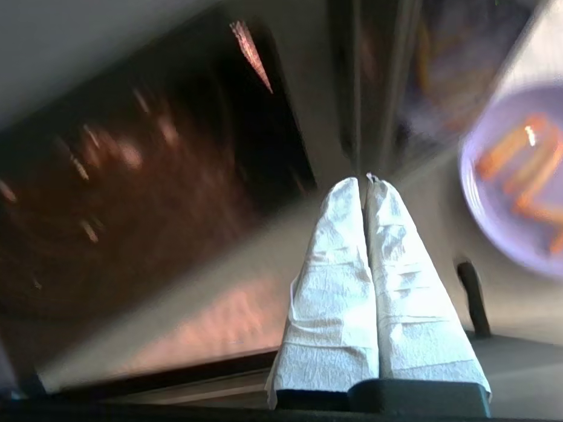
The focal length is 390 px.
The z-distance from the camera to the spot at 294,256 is 35.6 centimetres.
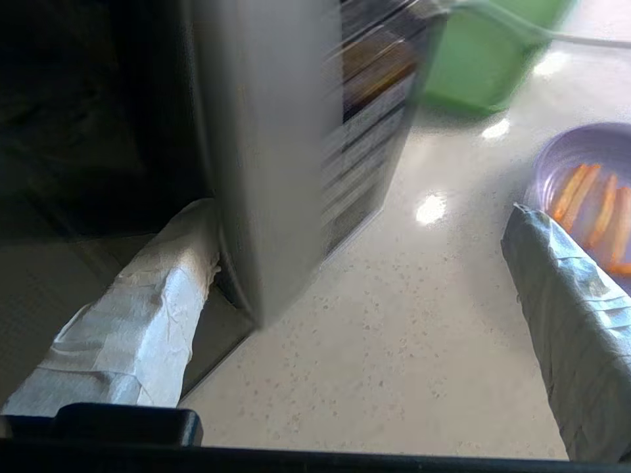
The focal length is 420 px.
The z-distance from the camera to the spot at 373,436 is 22.1 centimetres.
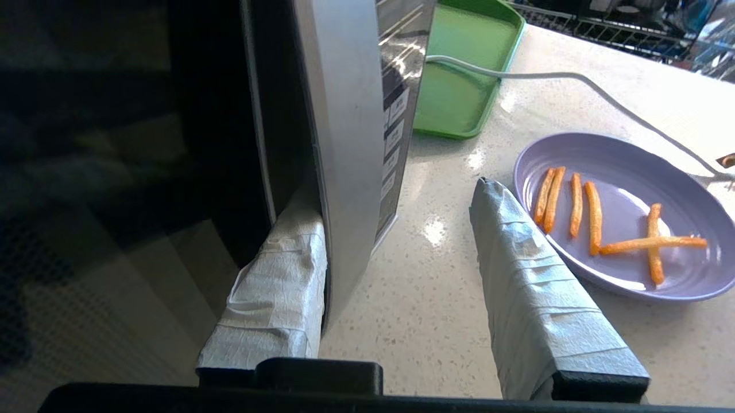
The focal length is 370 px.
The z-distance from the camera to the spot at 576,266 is 28.7 centimetres.
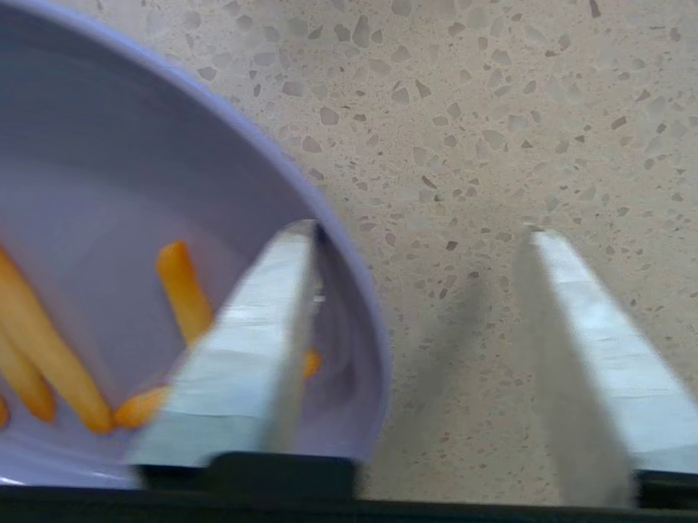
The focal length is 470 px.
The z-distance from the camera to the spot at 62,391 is 19.0 centimetres.
